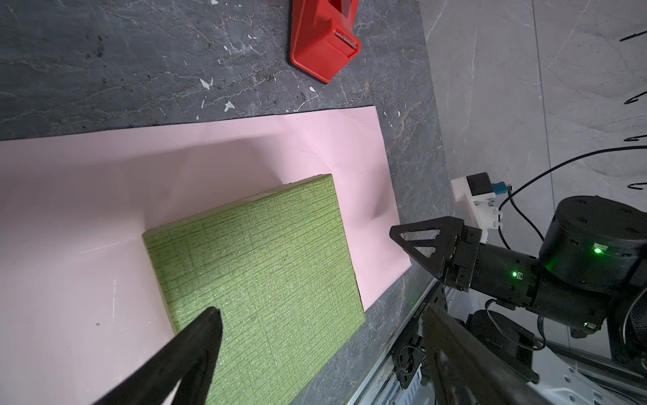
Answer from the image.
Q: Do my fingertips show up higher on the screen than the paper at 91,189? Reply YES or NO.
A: NO
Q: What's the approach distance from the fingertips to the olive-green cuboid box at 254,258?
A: 1.9 inches
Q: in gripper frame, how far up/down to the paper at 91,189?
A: Up 0.9 inches
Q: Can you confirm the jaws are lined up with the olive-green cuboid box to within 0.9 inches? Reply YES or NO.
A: NO
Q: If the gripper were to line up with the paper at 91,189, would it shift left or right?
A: Left
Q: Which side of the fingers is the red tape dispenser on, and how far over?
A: Right 0.2 inches
